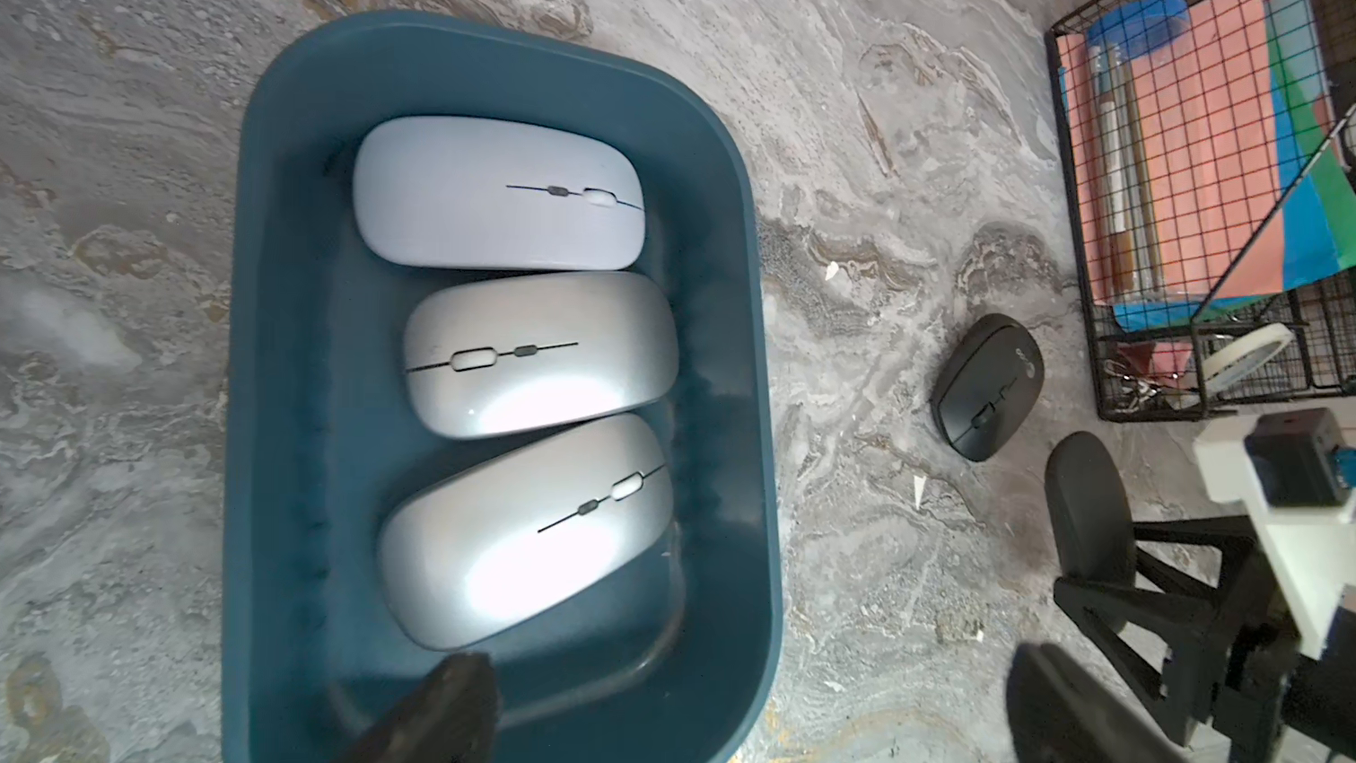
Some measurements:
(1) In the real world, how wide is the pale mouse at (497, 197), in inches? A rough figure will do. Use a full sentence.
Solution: The true width of the pale mouse at (497, 197) is 2 inches.
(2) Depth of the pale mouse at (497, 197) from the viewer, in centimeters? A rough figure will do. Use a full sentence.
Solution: The pale mouse at (497, 197) is at a depth of 24 centimeters.
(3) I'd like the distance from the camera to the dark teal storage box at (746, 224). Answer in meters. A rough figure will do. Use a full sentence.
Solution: In camera coordinates, the dark teal storage box at (746, 224) has a depth of 0.25 meters.
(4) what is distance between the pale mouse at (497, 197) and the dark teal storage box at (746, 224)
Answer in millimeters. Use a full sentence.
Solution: The real-world distance between the pale mouse at (497, 197) and the dark teal storage box at (746, 224) is approximately 98 millimeters.
